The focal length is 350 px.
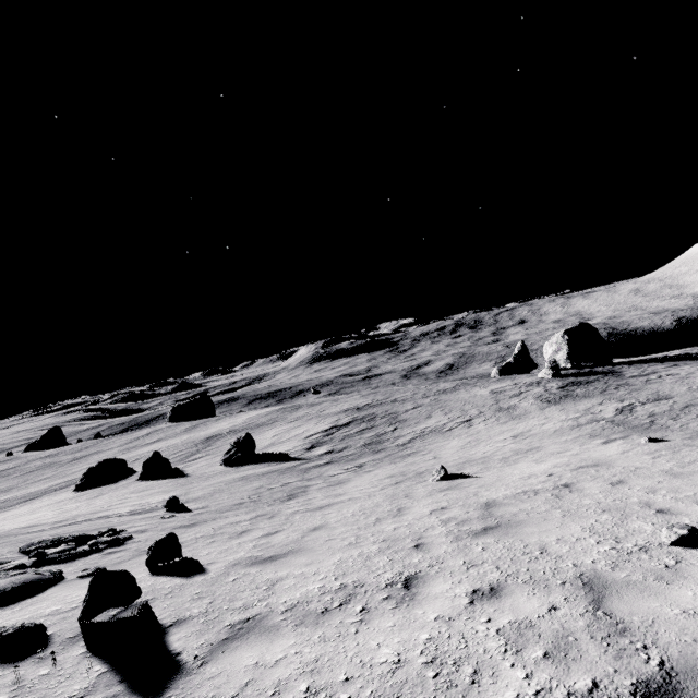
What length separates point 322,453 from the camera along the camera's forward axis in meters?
24.5

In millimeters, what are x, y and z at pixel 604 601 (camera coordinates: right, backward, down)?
(2646, -3611, 2613)

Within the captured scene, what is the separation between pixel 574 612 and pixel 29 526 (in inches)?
794

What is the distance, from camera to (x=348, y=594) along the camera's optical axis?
472 centimetres

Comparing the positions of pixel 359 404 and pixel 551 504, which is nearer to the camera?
pixel 551 504

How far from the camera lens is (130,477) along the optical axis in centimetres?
3481

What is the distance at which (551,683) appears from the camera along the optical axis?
266 cm

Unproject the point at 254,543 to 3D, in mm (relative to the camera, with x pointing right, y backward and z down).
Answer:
(-2138, -7910, 4412)

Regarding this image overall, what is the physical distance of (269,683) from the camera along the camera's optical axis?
10.5 ft

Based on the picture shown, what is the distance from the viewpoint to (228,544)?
26.7ft

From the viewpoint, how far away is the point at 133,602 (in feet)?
16.3

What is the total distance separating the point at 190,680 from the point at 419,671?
225cm

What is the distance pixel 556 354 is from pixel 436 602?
5016cm

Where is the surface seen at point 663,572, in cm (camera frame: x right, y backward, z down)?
(360, -400, 256)

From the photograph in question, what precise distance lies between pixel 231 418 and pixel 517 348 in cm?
5421

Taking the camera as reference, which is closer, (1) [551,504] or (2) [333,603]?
(2) [333,603]

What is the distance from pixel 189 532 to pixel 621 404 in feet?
74.2

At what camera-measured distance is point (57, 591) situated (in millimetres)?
6355

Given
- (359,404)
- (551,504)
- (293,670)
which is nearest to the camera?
(293,670)

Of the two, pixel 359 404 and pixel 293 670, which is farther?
pixel 359 404

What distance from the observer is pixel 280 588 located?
527 cm

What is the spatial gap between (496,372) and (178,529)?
57492 mm

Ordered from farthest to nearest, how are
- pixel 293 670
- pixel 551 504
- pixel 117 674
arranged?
pixel 551 504, pixel 117 674, pixel 293 670
